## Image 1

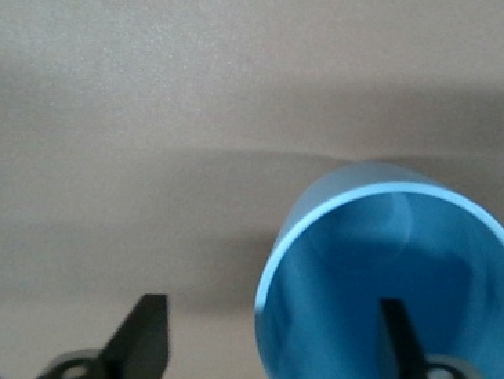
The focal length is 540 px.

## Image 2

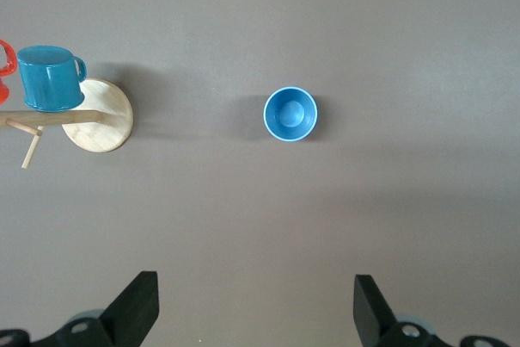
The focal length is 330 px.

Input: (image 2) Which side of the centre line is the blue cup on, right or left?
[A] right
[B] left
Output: B
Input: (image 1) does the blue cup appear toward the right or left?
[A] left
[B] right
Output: B
